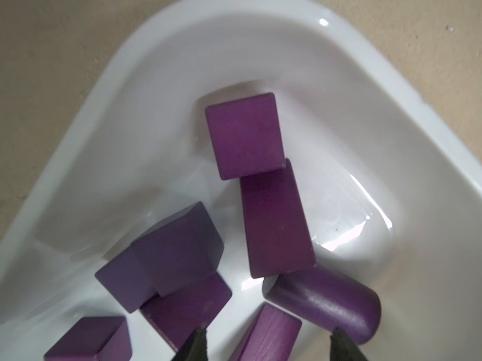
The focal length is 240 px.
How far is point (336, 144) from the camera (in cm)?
12.7
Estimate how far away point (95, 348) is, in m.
0.128
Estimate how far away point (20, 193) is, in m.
0.135
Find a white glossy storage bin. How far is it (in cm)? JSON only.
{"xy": [385, 215], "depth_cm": 13.8}
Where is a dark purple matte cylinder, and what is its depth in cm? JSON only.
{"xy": [317, 293], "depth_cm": 11.9}
